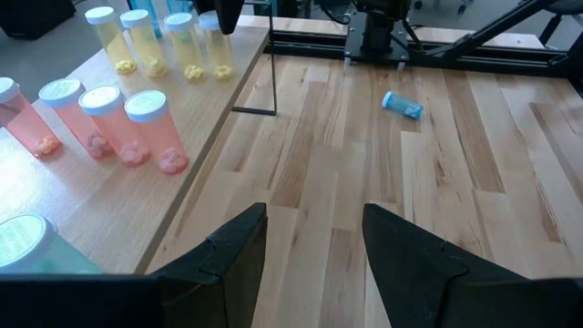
lateral move to align with the blue bottle at column 395, row 103 (cm): right 15.8
tool tip to the yellow bottle at column 137, row 21 (cm): 28.2
forward reach from the gripper tips to the blue bottle at column 395, row 103 (cm): 40.0
